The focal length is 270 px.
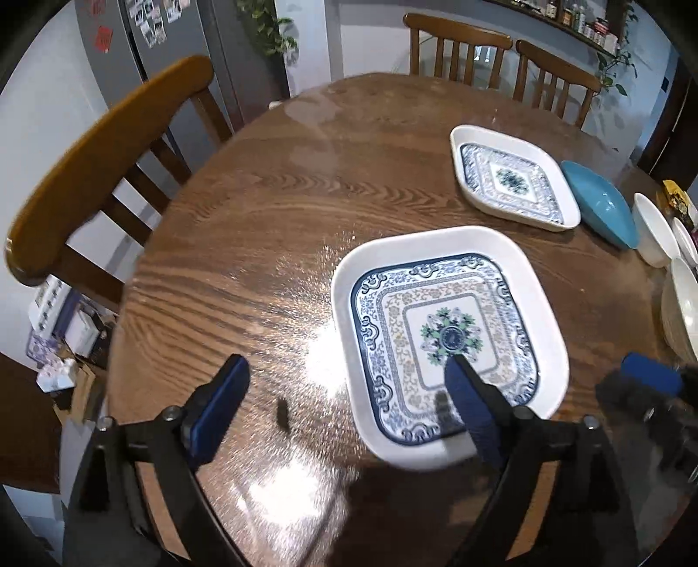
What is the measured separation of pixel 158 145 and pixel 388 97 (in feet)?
1.195

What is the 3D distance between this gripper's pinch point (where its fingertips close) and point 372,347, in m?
0.038

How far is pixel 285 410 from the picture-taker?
0.487ft

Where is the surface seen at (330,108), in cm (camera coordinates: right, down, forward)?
(-3.0, -26.1, 33.4)

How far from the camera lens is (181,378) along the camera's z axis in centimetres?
15.6

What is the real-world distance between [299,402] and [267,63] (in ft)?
4.291

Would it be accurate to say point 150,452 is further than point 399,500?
No

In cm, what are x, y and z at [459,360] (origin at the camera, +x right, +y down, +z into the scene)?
(4.6, 3.2, 10.5)

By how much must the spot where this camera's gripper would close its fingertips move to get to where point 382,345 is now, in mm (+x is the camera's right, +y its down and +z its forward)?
(21, 4, 35)

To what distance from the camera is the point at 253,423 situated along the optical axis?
144mm

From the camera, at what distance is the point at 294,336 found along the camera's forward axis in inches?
6.78

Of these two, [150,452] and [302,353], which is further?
[302,353]

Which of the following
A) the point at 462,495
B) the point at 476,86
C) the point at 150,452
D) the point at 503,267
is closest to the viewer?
the point at 150,452

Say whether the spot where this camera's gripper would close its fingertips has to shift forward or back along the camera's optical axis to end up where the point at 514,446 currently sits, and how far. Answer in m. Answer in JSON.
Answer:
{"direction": "back", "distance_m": 0.075}

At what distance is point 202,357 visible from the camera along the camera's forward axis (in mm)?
165

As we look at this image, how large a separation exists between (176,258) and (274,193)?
0.368 ft

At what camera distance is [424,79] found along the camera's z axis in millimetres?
415

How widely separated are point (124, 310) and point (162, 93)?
0.299 meters

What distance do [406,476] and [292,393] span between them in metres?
0.087

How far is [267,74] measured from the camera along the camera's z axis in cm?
89.2

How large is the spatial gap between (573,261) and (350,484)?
269mm

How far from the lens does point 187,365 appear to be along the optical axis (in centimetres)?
16.2

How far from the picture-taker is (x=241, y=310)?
18.2 cm

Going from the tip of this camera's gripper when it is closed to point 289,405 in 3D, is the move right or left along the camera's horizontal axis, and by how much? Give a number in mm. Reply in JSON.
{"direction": "left", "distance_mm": 37}

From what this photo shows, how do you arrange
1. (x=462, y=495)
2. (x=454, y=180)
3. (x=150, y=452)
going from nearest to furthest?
(x=150, y=452) < (x=462, y=495) < (x=454, y=180)

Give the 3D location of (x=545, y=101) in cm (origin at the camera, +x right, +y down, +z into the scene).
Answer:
(86.7, -81.5, 73.2)

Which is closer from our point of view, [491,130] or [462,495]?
[462,495]
